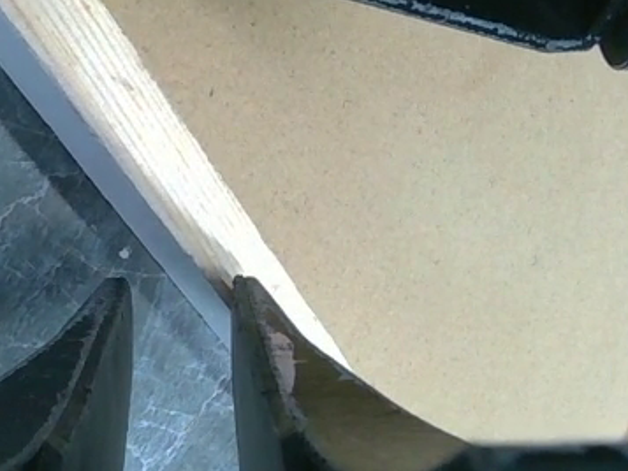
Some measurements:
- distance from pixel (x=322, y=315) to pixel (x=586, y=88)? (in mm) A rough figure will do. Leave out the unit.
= 117
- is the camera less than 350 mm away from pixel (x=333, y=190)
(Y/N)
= Y
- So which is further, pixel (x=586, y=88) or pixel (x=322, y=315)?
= pixel (x=586, y=88)
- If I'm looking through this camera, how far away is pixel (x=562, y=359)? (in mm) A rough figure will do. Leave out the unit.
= 268
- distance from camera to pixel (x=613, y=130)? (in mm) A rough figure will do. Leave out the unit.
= 258
